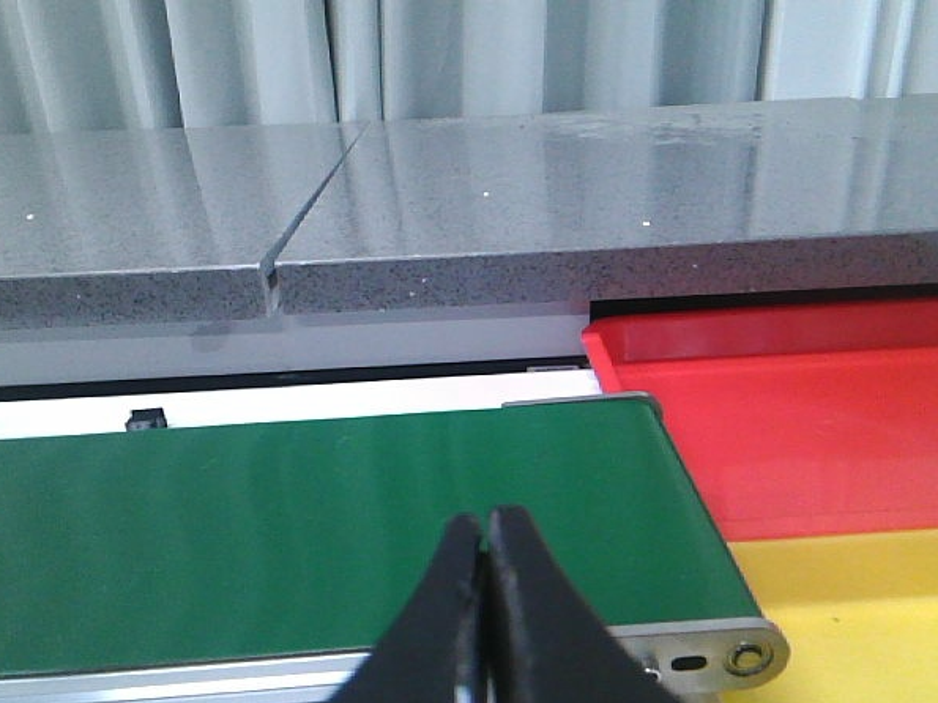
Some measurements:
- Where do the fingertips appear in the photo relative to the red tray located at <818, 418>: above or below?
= below
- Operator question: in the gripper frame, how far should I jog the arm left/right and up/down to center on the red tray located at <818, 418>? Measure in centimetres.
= 20.7 right; 13.0 down
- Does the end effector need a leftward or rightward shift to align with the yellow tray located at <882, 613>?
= right
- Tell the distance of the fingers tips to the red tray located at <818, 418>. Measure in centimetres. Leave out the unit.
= 41.4
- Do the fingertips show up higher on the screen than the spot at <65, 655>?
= yes
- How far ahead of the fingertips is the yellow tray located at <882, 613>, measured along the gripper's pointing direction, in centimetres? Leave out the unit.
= 16.9
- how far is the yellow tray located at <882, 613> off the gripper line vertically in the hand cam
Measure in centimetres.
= 14.4 down
